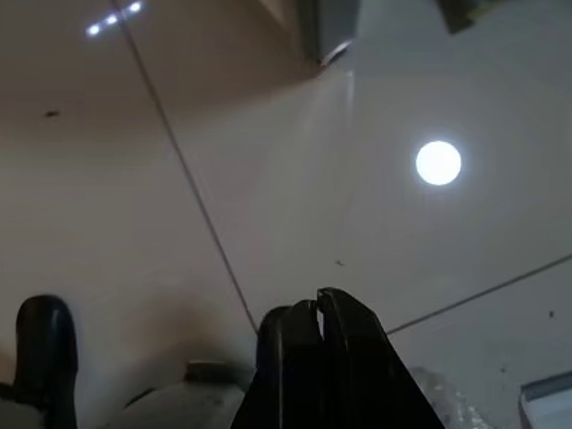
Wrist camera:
Camera distance of the pale floor tiles near (286, 116)?
a: 38.3 inches b: 26.5 inches c: 18.3 inches
b
So how far away from us is point (280, 99) in this picture?
a: 70.8 inches b: 16.2 inches c: 26.5 inches d: 43.3 inches
c
How far from the camera would you say point (482, 34) is?
a: 188.1 inches b: 97.0 inches c: 50.0 inches d: 25.8 inches
d
Compute the depth of point (333, 112) in camera coordinates.
a: 50.0 inches b: 13.8 inches c: 26.3 inches d: 95.1 inches
c
What's the depth of point (439, 22) in this frame?
a: 40.4 inches b: 25.9 inches
b
